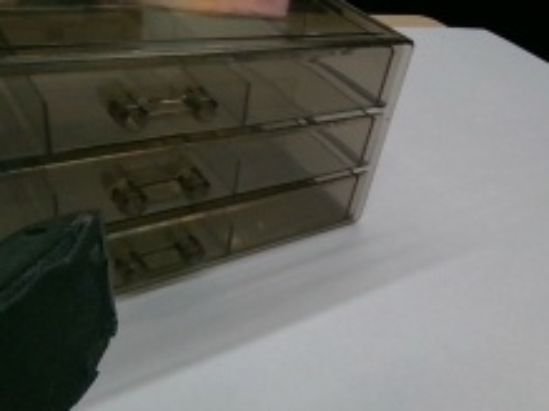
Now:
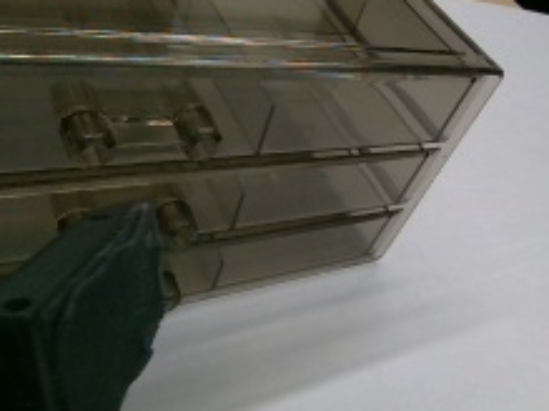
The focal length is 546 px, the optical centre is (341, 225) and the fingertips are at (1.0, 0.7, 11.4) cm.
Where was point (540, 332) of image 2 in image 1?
[504, 258]
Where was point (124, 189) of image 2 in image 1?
[152, 156]
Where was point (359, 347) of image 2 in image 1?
[353, 281]
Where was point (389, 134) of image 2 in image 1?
[337, 104]
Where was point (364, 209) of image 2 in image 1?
[334, 172]
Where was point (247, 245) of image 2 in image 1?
[249, 207]
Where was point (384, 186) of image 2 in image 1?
[345, 153]
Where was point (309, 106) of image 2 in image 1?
[274, 87]
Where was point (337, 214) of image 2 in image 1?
[313, 179]
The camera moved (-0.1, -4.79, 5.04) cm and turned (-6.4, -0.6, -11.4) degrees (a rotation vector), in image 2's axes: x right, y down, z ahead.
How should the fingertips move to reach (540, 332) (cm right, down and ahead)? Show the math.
Match in image 1: (504, 258)
Lens distortion: small
With the camera's turn undone = (504, 258) rotated by (6.4, 0.6, 11.4) degrees = (506, 229)
Shift in y = 229 − 332 = -103 px
Pixels from centre = 229 − 225 = 4 px
Depth = (focal length × move down − pixels from centre × move ahead) ÷ shift = (546 × (-4.79) − 4 × 5.04) ÷ (-103) = (-2615.34 − 20.16) ÷ (-103) = -2635.5 ÷ (-103) = 25.6 cm
Right of the camera = (x − centre x) × depth ÷ focal length = (540 − 341) × 25.6 ÷ 546 = 9.3 cm
Down from the camera = (y − centre y) × depth ÷ focal length = (332 − 225) × 25.6 ÷ 546 = 5.0 cm
Offset = (right, down, depth) − fingertips = (9.3, 5.0, 25.6) − (1.0, 0.7, 11.4) = (8.3, 4.3, 14.2) cm
If I closed now, would that point be between the fingertips? no
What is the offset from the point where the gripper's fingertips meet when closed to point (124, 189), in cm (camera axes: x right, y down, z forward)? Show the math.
Match in image 1: (152, 156)
Lens distortion: small
With the camera's turn undone = (152, 156) rotated by (6.4, 0.6, 11.4) degrees = (178, 57)
Shift in y = 57 − 189 = -132 px
Pixels from centre = 57 − 225 = -168 px
Depth = (focal length × move down − pixels from centre × move ahead) ÷ shift = (546 × (-4.79) − (-168) × 5.04) ÷ (-132) = (-2615.34 − (-846.72)) ÷ (-132) = -1768.62 ÷ (-132) = 13.4 cm
Right of the camera = (x − centre x) × depth ÷ focal length = (124 − 341) × 13.4 ÷ 546 = -5.3 cm
Down from the camera = (y − centre y) × depth ÷ focal length = (189 − 225) × 13.4 ÷ 546 = -0.9 cm
Offset = (right, down, depth) − fingertips = (-5.3, -0.9, 13.4) − (1.0, 0.7, 11.4) = (-6.3, -1.6, 2.0) cm
If I closed now, would that point be between the fingertips? no
